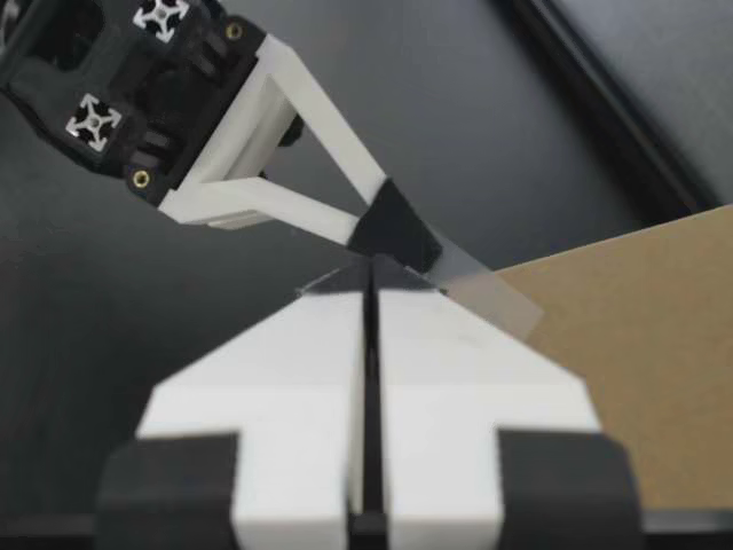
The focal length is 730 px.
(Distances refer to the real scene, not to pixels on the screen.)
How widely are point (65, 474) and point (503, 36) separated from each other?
1.293 feet

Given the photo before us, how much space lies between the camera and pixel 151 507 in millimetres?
56

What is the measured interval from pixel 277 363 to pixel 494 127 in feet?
1.34

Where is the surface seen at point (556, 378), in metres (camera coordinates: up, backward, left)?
(-0.009, -0.069, -0.018)

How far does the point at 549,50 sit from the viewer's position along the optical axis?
504 millimetres

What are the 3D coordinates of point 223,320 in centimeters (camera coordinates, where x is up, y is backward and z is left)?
(-1.7, -36.8, 7.0)

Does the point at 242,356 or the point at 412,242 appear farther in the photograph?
the point at 412,242

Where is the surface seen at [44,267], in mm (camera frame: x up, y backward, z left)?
(9, -377, 165)

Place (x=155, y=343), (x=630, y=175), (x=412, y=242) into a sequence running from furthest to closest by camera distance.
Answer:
(x=630, y=175) > (x=155, y=343) > (x=412, y=242)

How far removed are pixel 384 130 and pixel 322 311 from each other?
0.37m

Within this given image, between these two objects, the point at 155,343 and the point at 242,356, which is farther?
the point at 155,343

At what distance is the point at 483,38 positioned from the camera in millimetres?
507

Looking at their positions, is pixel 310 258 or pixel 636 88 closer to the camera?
pixel 310 258

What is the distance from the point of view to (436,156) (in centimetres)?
44.1

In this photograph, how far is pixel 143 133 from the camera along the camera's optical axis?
8.33 inches

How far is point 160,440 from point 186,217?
0.563 feet

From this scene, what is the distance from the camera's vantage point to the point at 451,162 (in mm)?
440

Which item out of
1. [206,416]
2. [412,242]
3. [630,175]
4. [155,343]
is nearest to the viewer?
[206,416]

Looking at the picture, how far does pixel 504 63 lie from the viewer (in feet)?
1.62

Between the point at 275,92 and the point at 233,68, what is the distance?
0.01 metres

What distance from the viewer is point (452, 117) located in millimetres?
461

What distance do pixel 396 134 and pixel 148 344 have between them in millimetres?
198

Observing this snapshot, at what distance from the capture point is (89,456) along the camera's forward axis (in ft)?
1.07
